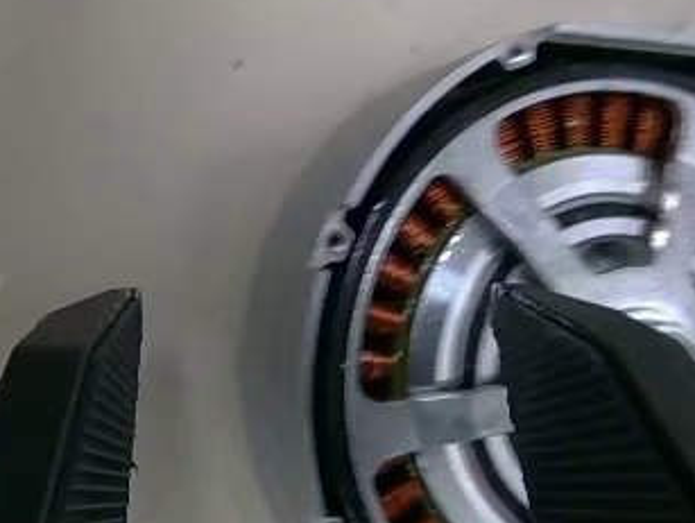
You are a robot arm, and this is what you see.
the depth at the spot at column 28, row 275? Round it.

11 centimeters

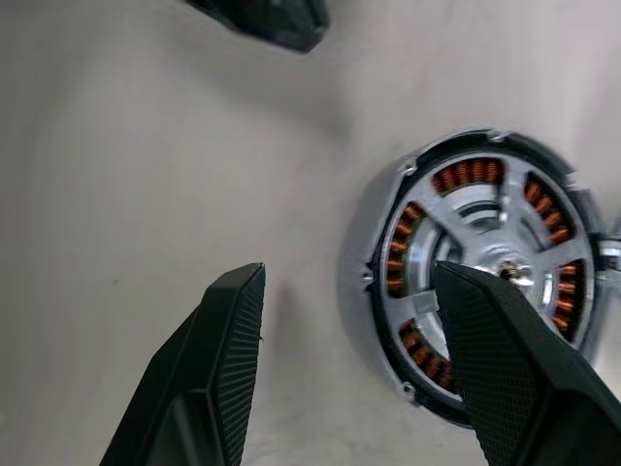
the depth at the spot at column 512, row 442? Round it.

6 centimeters

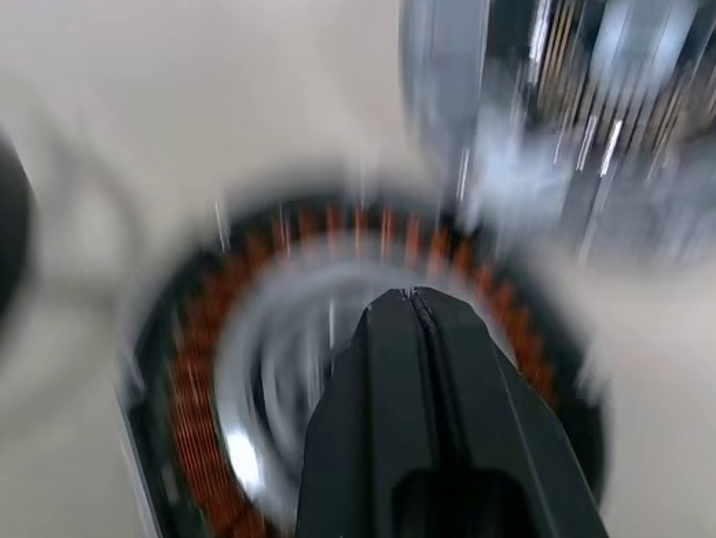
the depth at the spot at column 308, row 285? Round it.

11 centimeters

